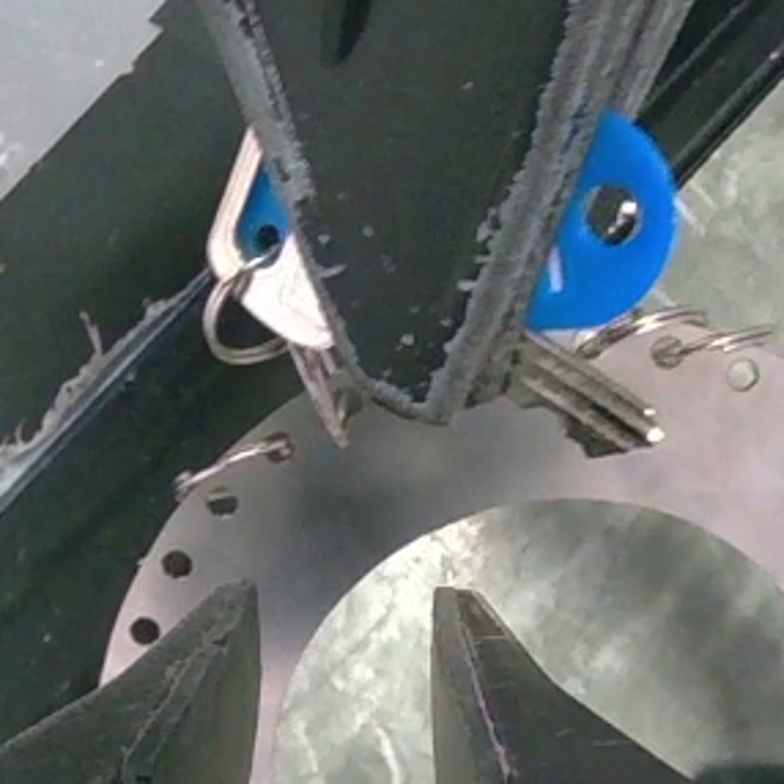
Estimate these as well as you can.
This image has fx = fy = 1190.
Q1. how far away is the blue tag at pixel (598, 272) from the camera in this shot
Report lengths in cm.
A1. 11.7 cm

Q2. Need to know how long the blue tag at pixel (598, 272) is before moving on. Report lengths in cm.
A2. 1.9 cm

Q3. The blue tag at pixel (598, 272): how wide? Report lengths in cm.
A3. 1.1 cm

